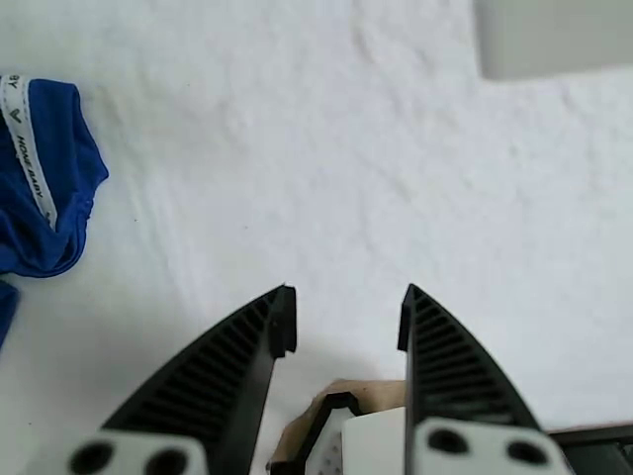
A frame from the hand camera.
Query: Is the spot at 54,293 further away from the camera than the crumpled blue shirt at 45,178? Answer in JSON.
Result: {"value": true}
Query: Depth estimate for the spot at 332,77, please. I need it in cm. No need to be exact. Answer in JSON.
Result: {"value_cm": 19}
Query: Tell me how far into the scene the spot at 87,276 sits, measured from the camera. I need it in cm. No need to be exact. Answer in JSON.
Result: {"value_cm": 23}
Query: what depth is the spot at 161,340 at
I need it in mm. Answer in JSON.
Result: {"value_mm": 247}
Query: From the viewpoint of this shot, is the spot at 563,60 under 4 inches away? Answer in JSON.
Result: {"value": false}
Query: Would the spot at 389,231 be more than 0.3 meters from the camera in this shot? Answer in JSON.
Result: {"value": false}
